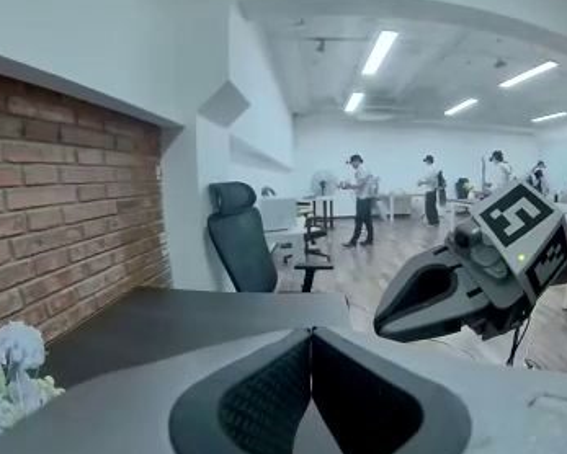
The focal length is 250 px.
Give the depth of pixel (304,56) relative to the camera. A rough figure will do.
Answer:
about 3.0 metres
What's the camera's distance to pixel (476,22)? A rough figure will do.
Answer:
about 0.9 metres
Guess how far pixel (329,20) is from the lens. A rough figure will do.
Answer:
about 2.2 metres
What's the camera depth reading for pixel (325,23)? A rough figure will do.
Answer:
about 2.3 metres
